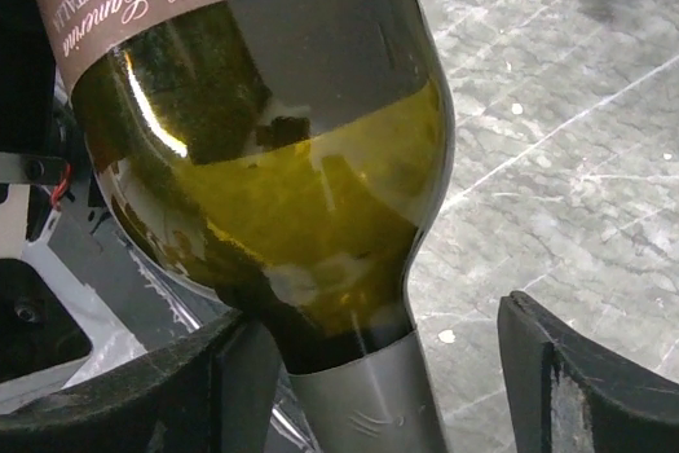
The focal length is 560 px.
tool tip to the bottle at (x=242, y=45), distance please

7.7 cm.

